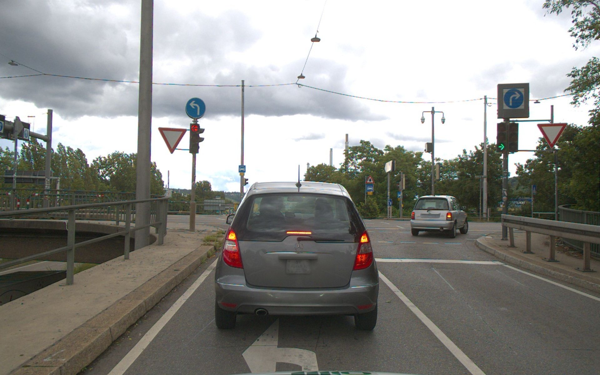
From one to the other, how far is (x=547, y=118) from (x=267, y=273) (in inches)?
535

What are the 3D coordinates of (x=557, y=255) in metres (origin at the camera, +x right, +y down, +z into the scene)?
(5.43, 1.45, 10.84)

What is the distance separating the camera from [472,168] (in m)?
51.3

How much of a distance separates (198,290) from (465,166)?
47.8 m

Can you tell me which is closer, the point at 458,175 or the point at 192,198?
the point at 192,198

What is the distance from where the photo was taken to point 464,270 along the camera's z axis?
982cm

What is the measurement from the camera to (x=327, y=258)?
16.7 feet

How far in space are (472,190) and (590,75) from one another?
30.3m

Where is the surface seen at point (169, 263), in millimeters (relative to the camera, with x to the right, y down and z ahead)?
(-2353, 1302, 8742)

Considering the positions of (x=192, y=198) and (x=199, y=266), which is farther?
(x=192, y=198)

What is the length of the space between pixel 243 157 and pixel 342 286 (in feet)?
137

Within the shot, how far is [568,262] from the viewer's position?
1021 cm

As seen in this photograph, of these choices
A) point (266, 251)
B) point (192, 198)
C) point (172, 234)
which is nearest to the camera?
point (266, 251)

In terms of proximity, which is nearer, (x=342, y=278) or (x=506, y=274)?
(x=342, y=278)

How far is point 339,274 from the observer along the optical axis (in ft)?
16.5

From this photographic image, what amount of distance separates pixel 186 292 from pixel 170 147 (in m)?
8.45

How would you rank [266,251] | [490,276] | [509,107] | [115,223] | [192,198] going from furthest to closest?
[192,198] > [115,223] > [509,107] > [490,276] > [266,251]

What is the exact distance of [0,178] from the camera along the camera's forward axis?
7978 cm

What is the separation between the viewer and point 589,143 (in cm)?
1456

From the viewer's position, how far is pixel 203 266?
9532 millimetres

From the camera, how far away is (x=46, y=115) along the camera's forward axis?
40.6 meters

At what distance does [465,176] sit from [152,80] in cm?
4514

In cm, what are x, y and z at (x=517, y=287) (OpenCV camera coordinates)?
(349, 160, 827)
